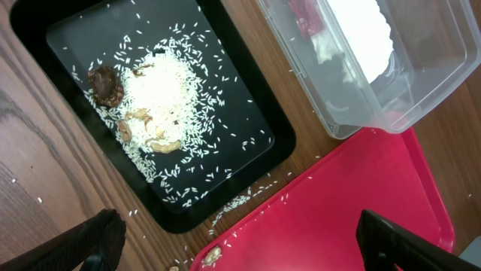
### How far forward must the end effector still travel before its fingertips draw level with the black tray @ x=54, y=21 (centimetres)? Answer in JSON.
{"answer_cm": 20.6}

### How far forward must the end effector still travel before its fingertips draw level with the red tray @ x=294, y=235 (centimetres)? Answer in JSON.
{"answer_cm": 17.9}

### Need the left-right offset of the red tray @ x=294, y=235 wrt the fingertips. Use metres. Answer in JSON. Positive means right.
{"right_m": 0.078}

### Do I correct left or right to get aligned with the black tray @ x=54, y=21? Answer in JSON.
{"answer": "left"}

